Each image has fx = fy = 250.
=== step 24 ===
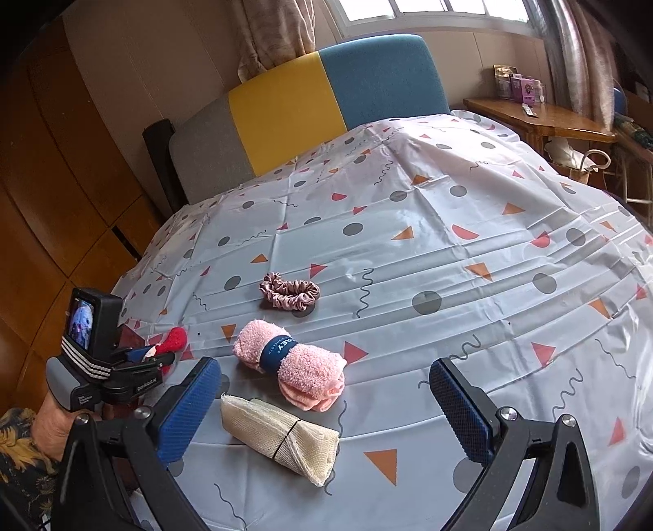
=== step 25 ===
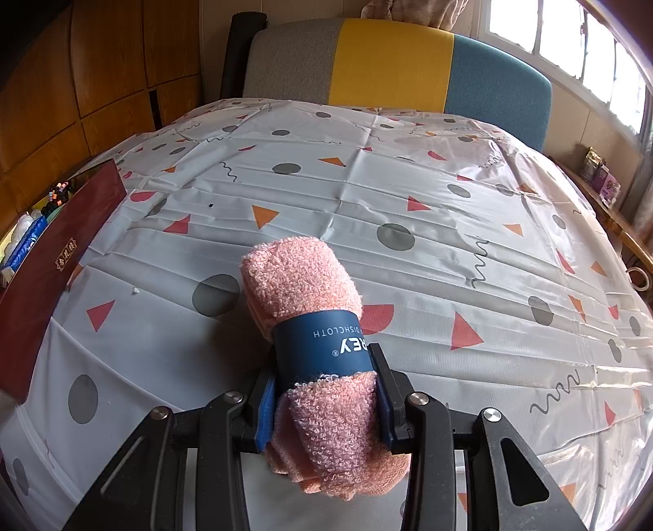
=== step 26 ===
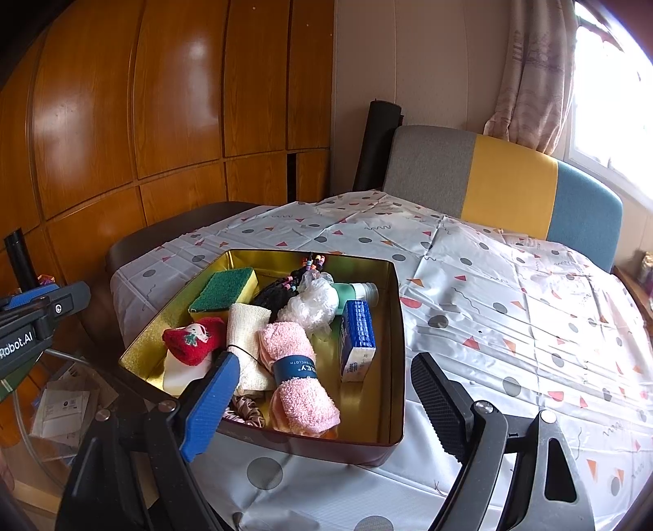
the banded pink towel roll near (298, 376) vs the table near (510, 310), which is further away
The table
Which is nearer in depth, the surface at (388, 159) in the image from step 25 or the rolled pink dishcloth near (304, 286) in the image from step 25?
The rolled pink dishcloth near (304, 286) in the image from step 25
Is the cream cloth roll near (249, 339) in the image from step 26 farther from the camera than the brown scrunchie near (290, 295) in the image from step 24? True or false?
False
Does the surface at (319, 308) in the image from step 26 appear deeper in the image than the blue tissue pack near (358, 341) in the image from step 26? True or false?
True
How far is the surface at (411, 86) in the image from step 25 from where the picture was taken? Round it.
Around 0.56 metres
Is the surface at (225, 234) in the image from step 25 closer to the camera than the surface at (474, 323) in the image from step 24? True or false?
True
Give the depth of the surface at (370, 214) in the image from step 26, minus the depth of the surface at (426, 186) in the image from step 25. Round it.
0.43 metres
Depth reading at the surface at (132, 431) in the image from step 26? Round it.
Around 0.05 metres
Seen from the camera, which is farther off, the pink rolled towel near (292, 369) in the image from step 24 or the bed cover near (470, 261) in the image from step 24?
The bed cover
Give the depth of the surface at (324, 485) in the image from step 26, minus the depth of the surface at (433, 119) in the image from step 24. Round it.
-0.33 metres
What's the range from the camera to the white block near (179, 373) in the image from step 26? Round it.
Around 0.22 metres
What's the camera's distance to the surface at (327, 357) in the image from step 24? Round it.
Around 0.20 metres
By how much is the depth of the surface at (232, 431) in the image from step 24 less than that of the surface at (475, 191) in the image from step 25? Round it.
0.07 metres
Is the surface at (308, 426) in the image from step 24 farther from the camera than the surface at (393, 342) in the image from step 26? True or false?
False
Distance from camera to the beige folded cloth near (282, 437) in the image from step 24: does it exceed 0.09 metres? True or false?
True
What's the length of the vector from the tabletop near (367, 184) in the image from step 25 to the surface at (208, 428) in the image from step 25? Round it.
Around 0.24 metres
